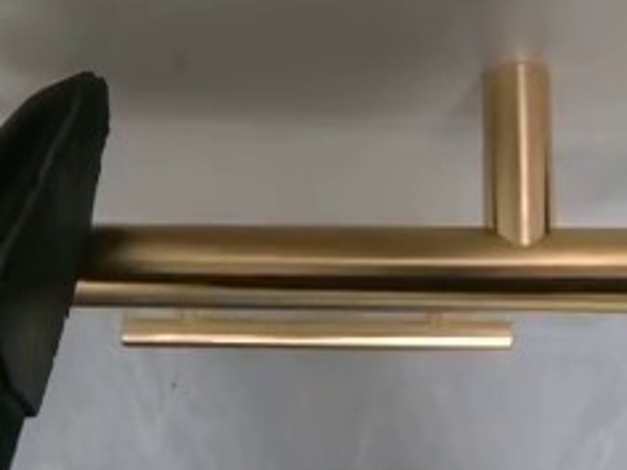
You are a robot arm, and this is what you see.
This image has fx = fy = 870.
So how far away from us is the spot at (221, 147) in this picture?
20.2 centimeters

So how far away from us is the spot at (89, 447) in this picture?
54.5 centimeters

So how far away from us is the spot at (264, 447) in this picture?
53.2 centimeters

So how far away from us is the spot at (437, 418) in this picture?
52.4 centimeters

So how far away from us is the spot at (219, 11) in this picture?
14.2 centimeters

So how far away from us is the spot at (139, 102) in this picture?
17.9 centimeters

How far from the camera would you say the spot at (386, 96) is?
17.0 centimeters

